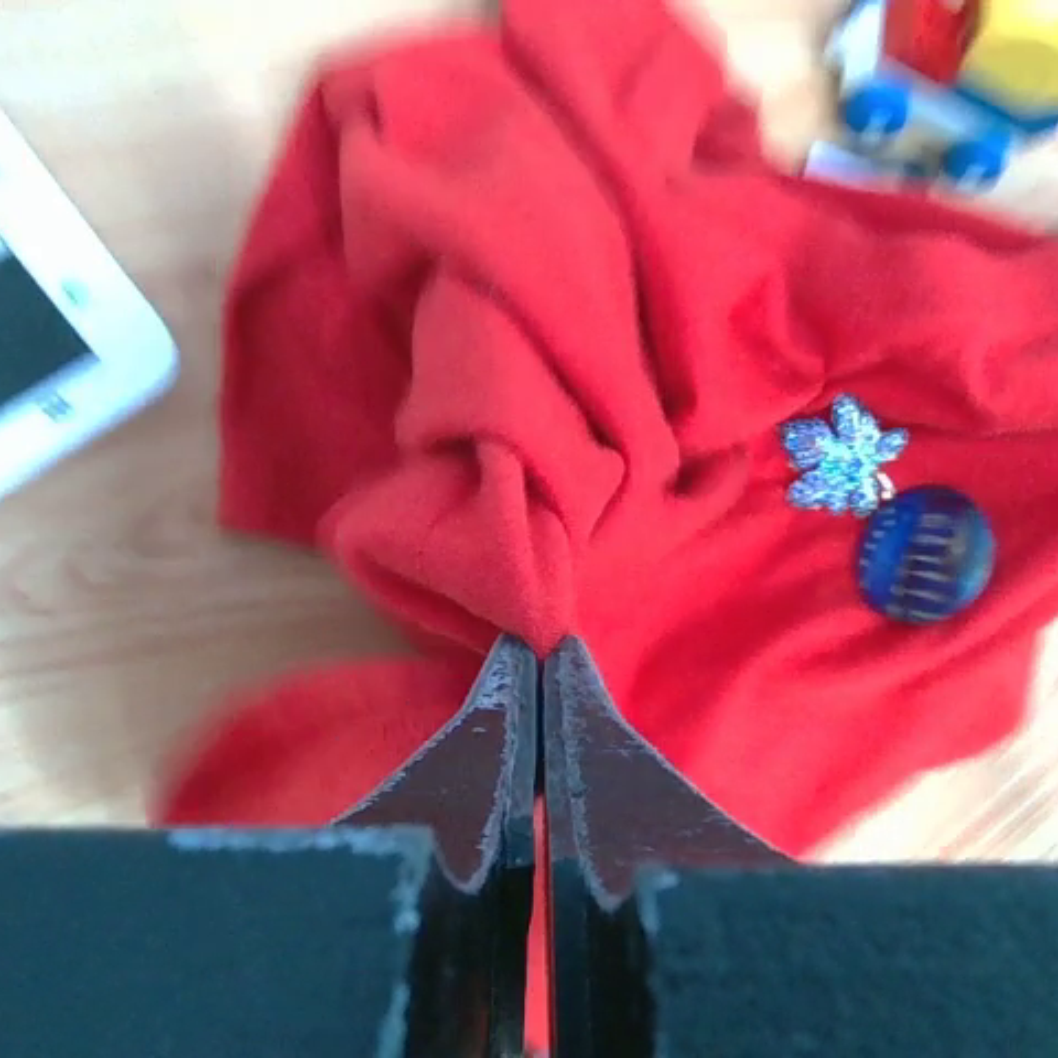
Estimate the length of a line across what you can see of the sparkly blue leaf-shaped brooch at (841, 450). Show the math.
Actual size ≈ 3.5 cm
Edges: (833, 513), (849, 397)
Size in pixels = √((849 − 833)² + (513 − 397)²) = 117 px
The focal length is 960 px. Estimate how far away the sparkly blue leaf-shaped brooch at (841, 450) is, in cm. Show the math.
Depth = focal length × actual size / size in pixels = 960 × 3.5 / 117 = 28.7 cm
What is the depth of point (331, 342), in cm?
27.2
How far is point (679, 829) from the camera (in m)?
0.076
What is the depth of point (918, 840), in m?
0.421
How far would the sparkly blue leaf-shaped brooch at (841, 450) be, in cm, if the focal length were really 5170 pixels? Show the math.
Depth = focal length × actual size / size in pixels = 5170 × 3.5 / 117 = 154.7 cm
